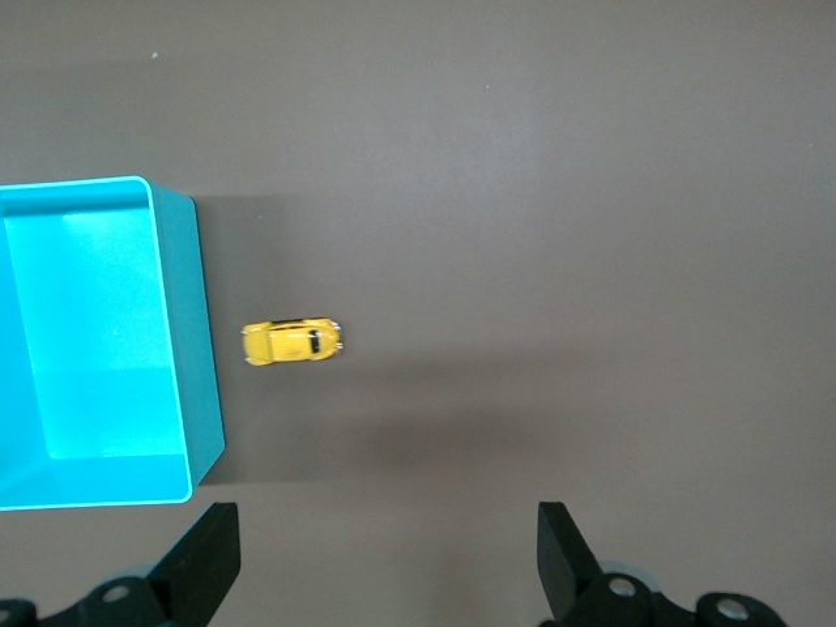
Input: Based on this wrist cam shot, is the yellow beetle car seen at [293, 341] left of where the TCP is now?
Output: Yes
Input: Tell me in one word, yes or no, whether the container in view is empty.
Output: Yes
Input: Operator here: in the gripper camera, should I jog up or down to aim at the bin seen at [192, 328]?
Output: up
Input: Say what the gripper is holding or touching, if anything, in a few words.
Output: Nothing, it's empty
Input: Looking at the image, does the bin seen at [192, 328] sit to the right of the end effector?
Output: No
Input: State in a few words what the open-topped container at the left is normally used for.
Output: Holding or storing things
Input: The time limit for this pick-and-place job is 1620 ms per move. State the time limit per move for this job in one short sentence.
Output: The time limit is 1620 ms per move.
